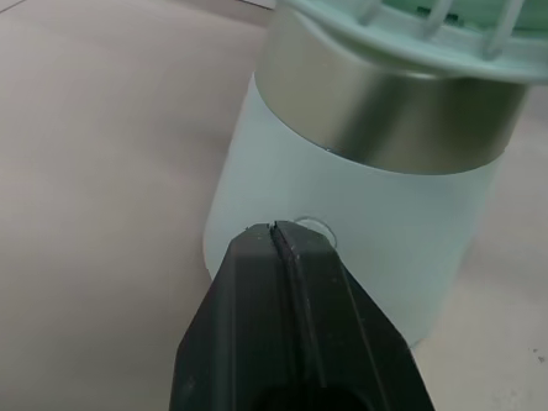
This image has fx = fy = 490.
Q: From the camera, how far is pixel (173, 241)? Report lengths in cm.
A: Approximately 15.7cm
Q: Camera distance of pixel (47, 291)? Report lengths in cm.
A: Approximately 13.6cm
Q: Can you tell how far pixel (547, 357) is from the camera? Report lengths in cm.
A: Approximately 14.9cm
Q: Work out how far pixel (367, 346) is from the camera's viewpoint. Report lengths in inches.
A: Approximately 2.5in
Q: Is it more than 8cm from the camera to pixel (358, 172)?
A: Yes
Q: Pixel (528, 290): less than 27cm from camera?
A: Yes
